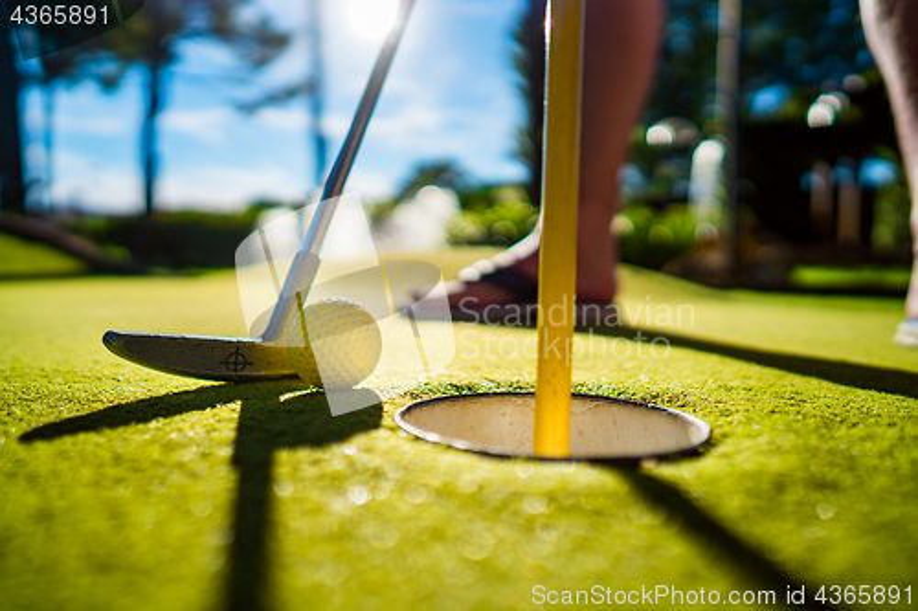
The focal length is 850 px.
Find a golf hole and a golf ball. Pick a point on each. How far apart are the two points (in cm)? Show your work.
Golf hole: pixel (586, 426), depth ≈ 34.1 cm
Golf ball: pixel (335, 344), depth ≈ 33.6 cm
Difference across the image ≈ 10.6 cm
Depth difference = 34.1 − 33.6 = 0.5 cm
Distance = √(difference across the image² + depth difference²) = √(10.6² + 0.5²) = 10.6 cm
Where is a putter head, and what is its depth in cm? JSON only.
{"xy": [202, 356], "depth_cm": 34.3}
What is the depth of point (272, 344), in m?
0.35
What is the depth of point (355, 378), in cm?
34.5
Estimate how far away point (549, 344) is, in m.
0.26
